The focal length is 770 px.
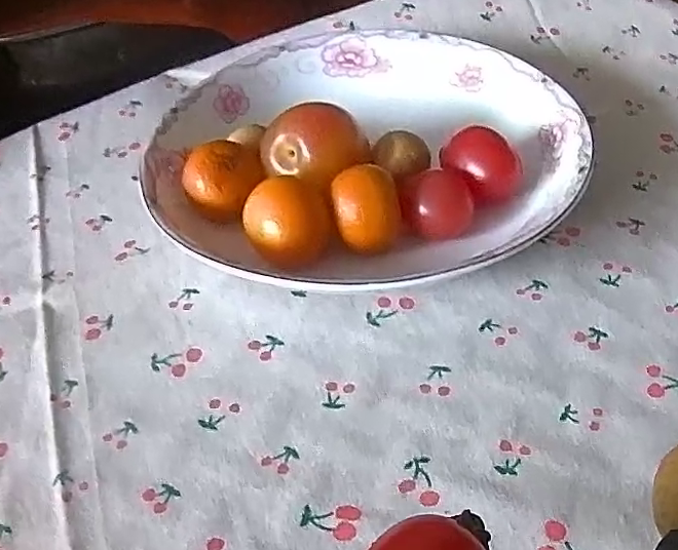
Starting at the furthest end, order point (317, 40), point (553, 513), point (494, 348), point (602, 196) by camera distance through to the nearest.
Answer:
point (317, 40)
point (602, 196)
point (494, 348)
point (553, 513)

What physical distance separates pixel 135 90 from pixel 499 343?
254mm

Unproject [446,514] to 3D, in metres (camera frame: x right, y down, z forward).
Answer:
(0.031, 0.071, 0.218)

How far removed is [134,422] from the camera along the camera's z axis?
25.4cm

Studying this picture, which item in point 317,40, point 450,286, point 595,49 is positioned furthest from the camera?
point 595,49

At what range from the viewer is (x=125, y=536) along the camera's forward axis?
0.727 feet

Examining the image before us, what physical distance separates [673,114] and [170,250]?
0.831 feet

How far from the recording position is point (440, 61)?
362 mm

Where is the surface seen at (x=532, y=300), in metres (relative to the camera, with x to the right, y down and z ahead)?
(0.072, 0.008, 0.279)

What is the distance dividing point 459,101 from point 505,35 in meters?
0.08

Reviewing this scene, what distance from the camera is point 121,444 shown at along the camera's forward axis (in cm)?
24.7

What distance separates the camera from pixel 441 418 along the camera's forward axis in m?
0.24

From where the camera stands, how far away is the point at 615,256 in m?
0.29

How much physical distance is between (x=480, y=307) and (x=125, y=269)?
5.68 inches

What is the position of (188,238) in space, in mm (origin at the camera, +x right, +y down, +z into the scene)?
(-54, -14, 273)

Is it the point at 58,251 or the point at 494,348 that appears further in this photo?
the point at 58,251

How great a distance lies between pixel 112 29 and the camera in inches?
17.66

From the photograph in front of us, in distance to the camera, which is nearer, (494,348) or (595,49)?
(494,348)

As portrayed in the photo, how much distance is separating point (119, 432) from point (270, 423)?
0.05 metres

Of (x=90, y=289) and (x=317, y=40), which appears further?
(x=317, y=40)

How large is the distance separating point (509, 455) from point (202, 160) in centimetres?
15.9

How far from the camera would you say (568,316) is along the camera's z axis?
0.27 m

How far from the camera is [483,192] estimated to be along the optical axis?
0.29m
